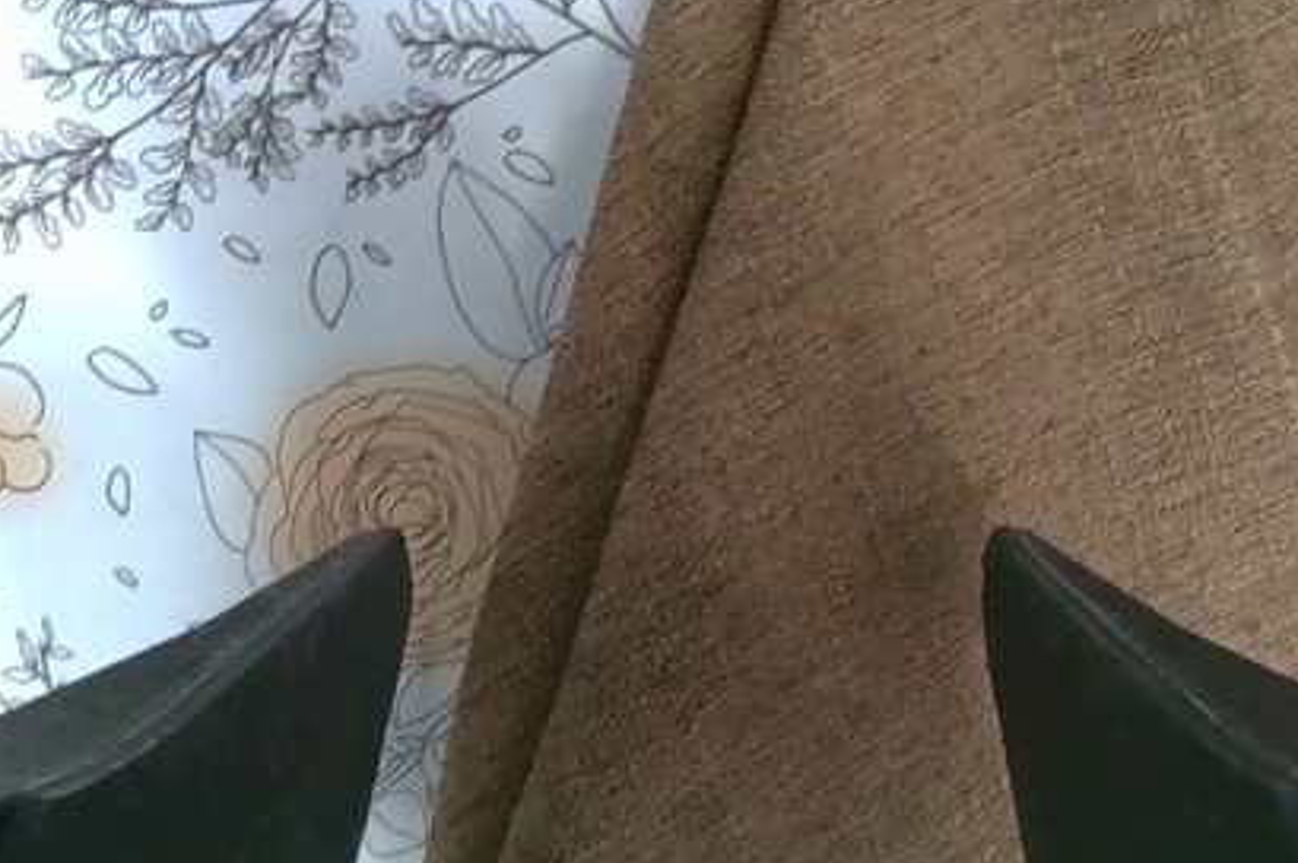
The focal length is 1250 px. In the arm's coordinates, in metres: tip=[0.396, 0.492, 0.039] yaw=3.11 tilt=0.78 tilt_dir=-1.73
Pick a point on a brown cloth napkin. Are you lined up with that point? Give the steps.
Brown cloth napkin: at (1169, 160)
Where the gripper would land, going straight down: (691, 558)
Offset right in the picture ≈ 0.062 m
Offset up in the picture ≈ 0.048 m
Picture right, in the arm's axes = (cos(yaw), sin(yaw)) = (cos(3.11), sin(3.11)) = (-1.000, 0.032)
Picture up, in the arm's axes = (-sin(yaw), cos(yaw)) = (-0.032, -1.000)
Move = offset right × picture right + offset up × picture up = 0.062 × (-1.000, 0.032) + 0.048 × (-0.032, -1.000) = (-0.064, -0.046) m
Target = tip + move = (0.396, 0.492) + (-0.064, -0.046) = (0.332, 0.446) m
Length of the move = √((-0.064)² + (-0.046)²) = 0.079 m
Lined up (within 0.02 m)? 0.079 ≥ 0.02, so no
